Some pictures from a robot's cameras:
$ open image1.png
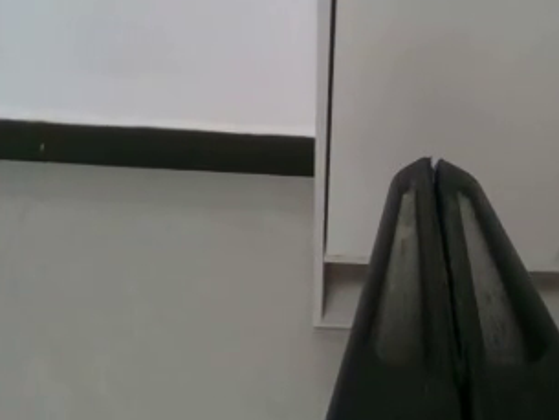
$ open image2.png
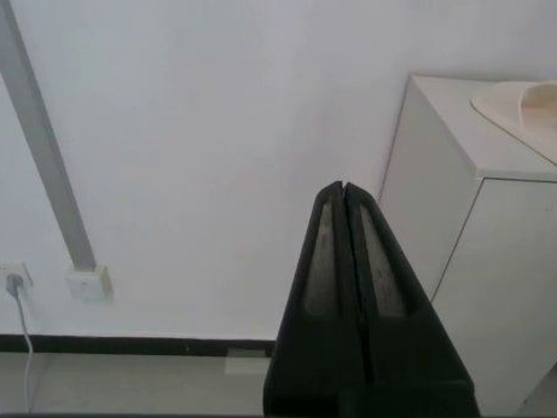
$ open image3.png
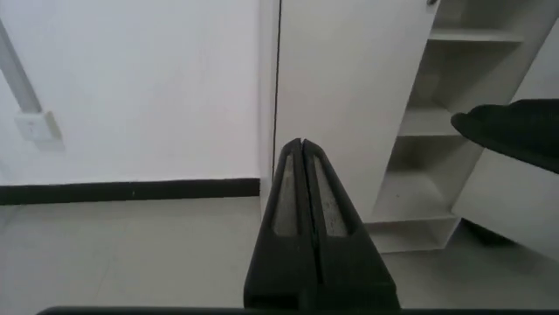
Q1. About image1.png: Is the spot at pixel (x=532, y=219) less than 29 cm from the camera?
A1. No

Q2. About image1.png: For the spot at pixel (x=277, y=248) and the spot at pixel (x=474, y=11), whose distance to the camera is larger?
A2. The spot at pixel (x=277, y=248), it's more distant.

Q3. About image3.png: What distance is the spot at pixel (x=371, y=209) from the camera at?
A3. About 57.0 cm from the camera.

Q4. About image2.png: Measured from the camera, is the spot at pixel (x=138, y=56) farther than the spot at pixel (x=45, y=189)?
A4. No

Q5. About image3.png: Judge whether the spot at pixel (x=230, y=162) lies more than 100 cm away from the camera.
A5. No

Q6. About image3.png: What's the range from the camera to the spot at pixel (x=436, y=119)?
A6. Around 58.7 cm.

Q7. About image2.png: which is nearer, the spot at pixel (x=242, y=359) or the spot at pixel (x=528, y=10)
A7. The nearer one is the spot at pixel (x=528, y=10).

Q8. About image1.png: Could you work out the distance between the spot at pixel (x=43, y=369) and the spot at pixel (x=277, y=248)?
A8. approx 24.6 cm

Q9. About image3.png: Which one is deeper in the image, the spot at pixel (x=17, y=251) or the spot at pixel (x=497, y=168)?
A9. The spot at pixel (x=17, y=251), by depth.

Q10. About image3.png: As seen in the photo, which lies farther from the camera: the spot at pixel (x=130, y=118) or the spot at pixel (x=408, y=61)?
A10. The farther one is the spot at pixel (x=130, y=118).

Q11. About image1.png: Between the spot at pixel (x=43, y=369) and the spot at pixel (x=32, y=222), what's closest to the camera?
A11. The spot at pixel (x=43, y=369), it seems.

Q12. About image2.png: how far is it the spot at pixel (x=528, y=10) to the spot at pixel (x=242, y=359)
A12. 77.3 cm or so.

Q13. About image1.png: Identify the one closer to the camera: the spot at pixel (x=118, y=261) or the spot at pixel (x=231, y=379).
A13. The spot at pixel (x=231, y=379) is closer.

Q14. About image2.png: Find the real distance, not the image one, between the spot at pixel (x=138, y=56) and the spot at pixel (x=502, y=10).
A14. Approximately 45.6 cm.

